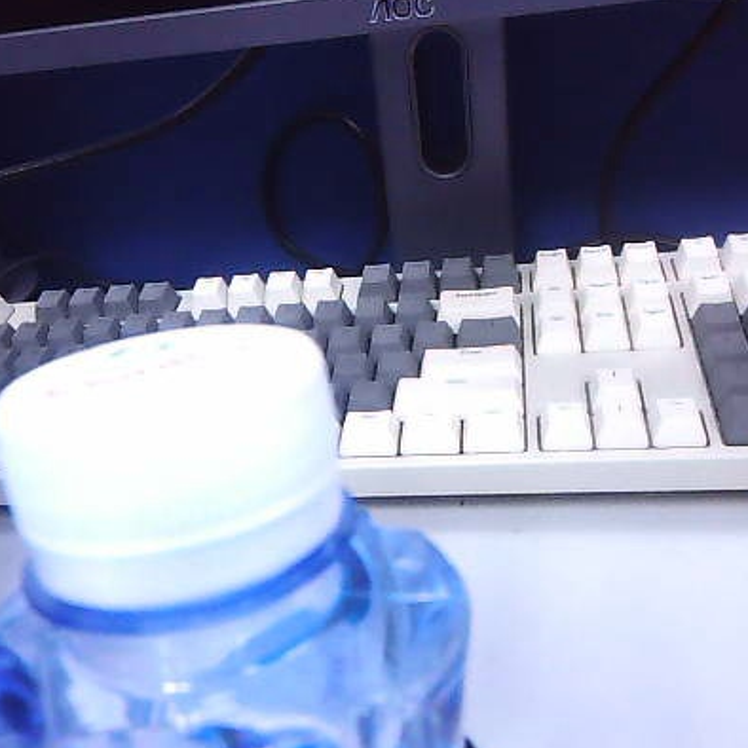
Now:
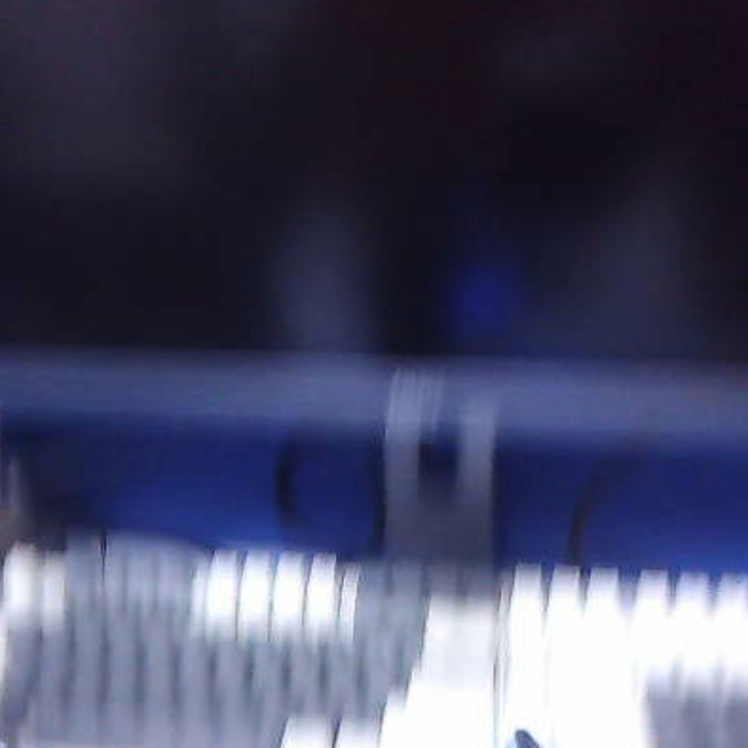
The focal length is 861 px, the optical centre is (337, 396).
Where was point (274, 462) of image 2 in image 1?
[256, 170]
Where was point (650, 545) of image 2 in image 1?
[689, 213]
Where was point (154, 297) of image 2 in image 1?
out of view
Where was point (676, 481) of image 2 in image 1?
[719, 124]
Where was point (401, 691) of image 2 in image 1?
[415, 361]
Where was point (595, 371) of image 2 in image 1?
out of view
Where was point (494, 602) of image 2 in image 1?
[515, 267]
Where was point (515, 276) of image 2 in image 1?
out of view
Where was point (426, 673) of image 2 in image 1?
[441, 340]
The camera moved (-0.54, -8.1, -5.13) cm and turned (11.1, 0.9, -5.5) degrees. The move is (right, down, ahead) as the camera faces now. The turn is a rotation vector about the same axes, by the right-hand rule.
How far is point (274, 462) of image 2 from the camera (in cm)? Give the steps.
Same point in image 1: (256, 170)
Lens distortion: small
Without the rotation = (256, 170) rotated by (-11.1, -0.9, 5.5) degrees = (259, 334)
Disparity in y = 334 - 462 = -128 px
Pixels from centre = 334 - 396 = -62 px
Depth = (focal length × move down - pixels from centre × move ahead) / disparity = (861 × (-8.1) - (-62) × (-5.13)) / (-128) = (-6974.1 - 318.06) / (-128) = -7292.16 / (-128) = 57.0 cm
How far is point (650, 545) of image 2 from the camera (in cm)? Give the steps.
Same point in image 1: (689, 213)
Lens distortion: small
Without the rotation = (689, 213) rotated by (-11.1, -0.9, 5.5) degrees = (675, 416)
Disparity in y = 416 - 545 = -129 px
Pixels from centre = 416 - 396 = 20 px
Depth = (focal length × move down - pixels from centre × move ahead) / disparity = (861 × (-8.1) - 20 × (-5.13)) / (-129) = (-6974.1 - (-102.6)) / (-129) = -6871.5 / (-129) = 53.3 cm
